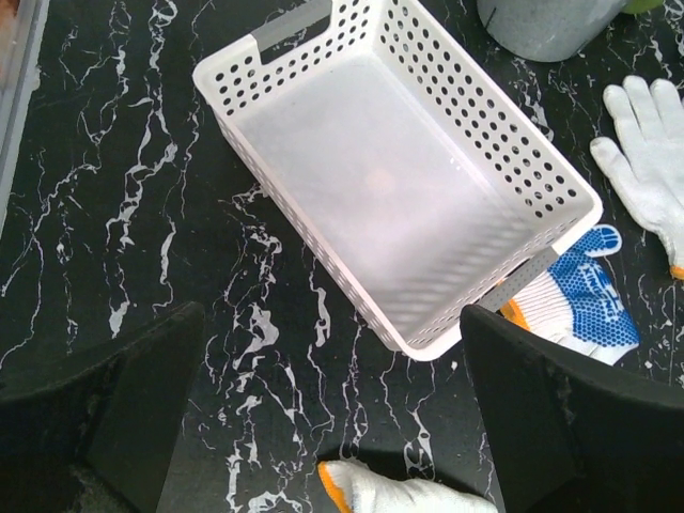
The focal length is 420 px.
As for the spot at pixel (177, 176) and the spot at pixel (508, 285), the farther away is the spot at pixel (177, 176).
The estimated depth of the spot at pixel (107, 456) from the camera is 0.088m.
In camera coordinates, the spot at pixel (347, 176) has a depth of 0.410m.
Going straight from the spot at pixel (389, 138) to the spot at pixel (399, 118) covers 0.026m.
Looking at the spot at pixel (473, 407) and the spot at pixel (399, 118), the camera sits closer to the spot at pixel (473, 407).
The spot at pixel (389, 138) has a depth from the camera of 0.425m.
